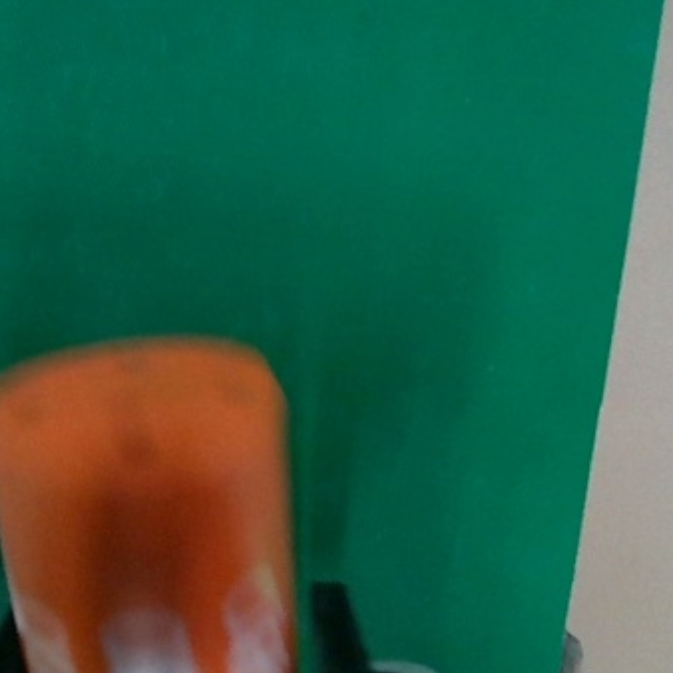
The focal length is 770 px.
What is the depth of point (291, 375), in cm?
15.7
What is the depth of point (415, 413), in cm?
16.3
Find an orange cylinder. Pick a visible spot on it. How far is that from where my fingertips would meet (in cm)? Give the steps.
Where the fingertips would meet: at (186, 625), depth: about 16.4 cm
Orange cylinder: at (134, 452), depth: about 11.0 cm
Ahead = object depth - fingertip depth = 11.0 - 16.4 = -5.4 cm
Right of the fingertips: about -0.4 cm
Down from the fingertips: about -4.5 cm
Distance = sqrt(ahead^2 + right^2 + down^2) = sqrt((-5.4)^2 + (-0.4)^2 + (-4.5)^2) = 7.0 cm
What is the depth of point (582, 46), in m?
0.158
